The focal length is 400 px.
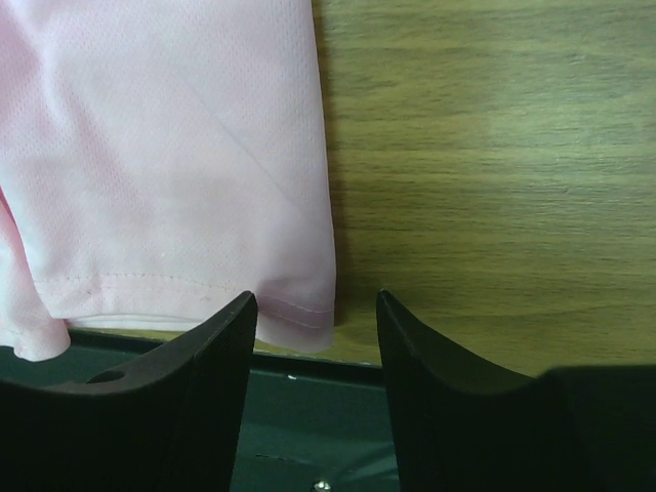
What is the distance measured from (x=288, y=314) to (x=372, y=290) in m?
0.035

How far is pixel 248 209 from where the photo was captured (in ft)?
0.468

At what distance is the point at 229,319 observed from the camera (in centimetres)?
11.5

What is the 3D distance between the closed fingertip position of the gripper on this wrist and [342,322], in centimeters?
2.0

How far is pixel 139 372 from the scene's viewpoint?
7.9 centimetres

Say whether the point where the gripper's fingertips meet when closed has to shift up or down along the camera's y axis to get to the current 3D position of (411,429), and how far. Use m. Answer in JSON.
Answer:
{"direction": "down", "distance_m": 0.020}

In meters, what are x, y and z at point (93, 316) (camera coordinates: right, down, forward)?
(-0.103, 0.030, 0.173)

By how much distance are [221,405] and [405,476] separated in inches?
1.90

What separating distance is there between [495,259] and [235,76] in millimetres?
102

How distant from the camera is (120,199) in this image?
0.493ft

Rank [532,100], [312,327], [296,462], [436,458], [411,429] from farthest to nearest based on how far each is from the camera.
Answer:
[296,462]
[312,327]
[532,100]
[411,429]
[436,458]

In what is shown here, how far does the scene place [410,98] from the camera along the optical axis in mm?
115

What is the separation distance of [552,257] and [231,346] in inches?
4.12

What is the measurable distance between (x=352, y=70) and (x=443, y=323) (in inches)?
3.75

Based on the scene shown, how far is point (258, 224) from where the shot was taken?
145 millimetres

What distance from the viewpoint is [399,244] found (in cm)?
13.9

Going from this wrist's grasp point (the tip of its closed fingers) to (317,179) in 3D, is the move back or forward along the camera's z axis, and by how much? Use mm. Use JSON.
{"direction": "back", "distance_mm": 20}

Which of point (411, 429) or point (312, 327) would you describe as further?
point (312, 327)

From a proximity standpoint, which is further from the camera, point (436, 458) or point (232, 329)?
point (232, 329)

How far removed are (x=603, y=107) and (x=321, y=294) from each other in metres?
0.105

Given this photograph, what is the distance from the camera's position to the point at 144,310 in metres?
0.172

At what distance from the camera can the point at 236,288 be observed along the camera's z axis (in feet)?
0.532

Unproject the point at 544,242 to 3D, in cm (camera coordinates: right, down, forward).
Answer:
(6.9, -0.2, 12.8)

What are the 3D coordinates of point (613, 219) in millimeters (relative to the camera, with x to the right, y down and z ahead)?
(85, -9, 120)

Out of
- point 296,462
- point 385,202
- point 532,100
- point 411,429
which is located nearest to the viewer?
point 411,429

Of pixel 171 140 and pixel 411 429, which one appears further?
pixel 171 140

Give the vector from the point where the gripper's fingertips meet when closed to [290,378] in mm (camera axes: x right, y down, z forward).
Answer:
(-13, 41, 37)
